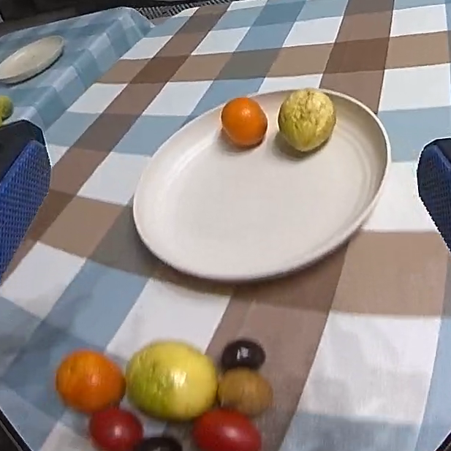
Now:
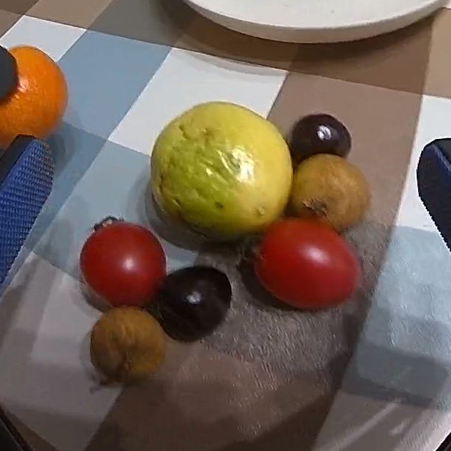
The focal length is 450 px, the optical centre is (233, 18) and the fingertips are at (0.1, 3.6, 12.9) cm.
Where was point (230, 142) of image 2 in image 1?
[168, 369]
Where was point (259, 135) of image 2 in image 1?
[189, 363]
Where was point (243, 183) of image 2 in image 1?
[176, 394]
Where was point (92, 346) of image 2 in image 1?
out of view
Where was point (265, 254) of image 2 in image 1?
[198, 432]
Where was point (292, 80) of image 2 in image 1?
[232, 306]
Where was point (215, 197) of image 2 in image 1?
[160, 403]
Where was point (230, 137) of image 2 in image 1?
[168, 366]
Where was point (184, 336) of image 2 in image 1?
out of view
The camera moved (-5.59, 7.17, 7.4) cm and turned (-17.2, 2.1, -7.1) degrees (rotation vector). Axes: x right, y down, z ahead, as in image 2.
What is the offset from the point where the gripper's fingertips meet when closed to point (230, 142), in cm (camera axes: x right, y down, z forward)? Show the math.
Same point in image 1: (168, 369)
Lens distortion: too large to triangulate
Depth ≈ 13.7 cm
Right of the camera = (x - centre x) × depth / focal length = (230 - 233) × 13.7 / 450 = -0.1 cm
Down from the camera = (y - centre y) × depth / focal length = (142 - 18) × 13.7 / 450 = 3.8 cm
Offset = (right, down, depth) - fingertips = (-0.1, 3.8, 13.7) - (0.1, 3.6, 12.9) = (-0.2, 0.2, 0.8) cm
Between the fingers? maybe
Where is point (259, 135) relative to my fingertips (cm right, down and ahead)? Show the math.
Same point in image 1: (189, 363)
Lens distortion: too large to triangulate
Depth ≈ 14.2 cm
Right of the camera = (x - centre x) × depth / focal length = (259 - 233) × 14.2 / 450 = 0.8 cm
Down from the camera = (y - centre y) × depth / focal length = (135 - 18) × 14.2 / 450 = 3.7 cm
Offset = (right, down, depth) - fingertips = (0.8, 3.7, 14.2) - (0.1, 3.6, 12.9) = (0.7, 0.1, 1.3) cm
Between the fingers? maybe
